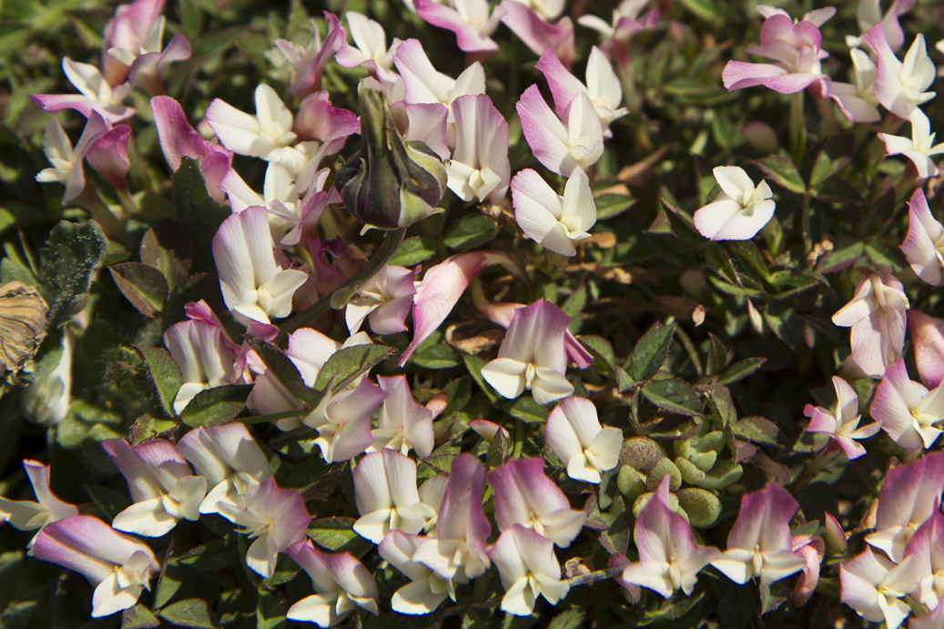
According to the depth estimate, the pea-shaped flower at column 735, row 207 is 5 in from the camera.
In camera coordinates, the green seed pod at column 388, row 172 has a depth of 4 in.
